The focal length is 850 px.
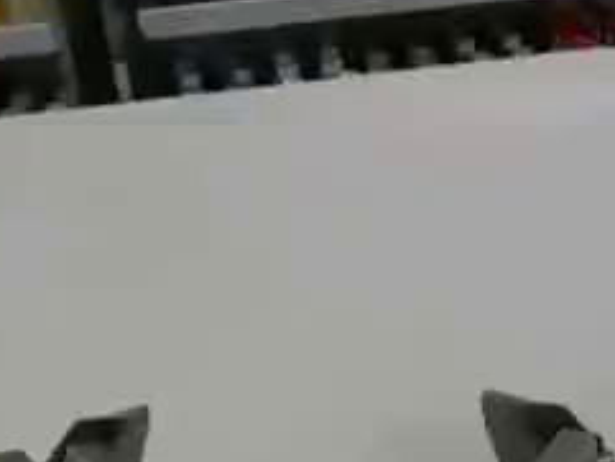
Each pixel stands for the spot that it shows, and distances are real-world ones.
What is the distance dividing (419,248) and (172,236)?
0.468 feet

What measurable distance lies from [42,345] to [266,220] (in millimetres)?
151

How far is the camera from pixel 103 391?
0.377 meters

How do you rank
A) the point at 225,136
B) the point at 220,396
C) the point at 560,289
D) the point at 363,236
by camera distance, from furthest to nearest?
the point at 225,136
the point at 363,236
the point at 560,289
the point at 220,396

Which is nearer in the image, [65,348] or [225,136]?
[65,348]

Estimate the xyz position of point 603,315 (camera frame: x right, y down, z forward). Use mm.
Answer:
(140, 40, 399)

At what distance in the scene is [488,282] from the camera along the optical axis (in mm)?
431

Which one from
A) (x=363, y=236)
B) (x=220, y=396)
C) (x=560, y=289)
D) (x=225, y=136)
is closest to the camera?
(x=220, y=396)

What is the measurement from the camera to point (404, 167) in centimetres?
54.5

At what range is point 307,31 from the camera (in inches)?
53.05

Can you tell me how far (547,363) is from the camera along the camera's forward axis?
37.2 centimetres

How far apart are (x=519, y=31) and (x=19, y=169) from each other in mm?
989

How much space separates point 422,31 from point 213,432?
1124 millimetres

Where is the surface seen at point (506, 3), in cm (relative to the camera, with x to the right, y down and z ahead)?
(31.2, -35.5, 133.3)

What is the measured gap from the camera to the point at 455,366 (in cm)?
37.5

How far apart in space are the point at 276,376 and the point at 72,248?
172 millimetres

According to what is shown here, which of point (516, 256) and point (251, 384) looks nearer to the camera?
point (251, 384)

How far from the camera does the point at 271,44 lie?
135.5 centimetres

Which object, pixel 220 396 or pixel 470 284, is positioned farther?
pixel 470 284

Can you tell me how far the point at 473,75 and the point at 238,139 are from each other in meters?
0.204

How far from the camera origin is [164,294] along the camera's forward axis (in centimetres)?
43.9

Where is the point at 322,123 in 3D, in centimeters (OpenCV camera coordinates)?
(1.1, -7.7, 61.4)

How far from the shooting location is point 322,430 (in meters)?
0.347
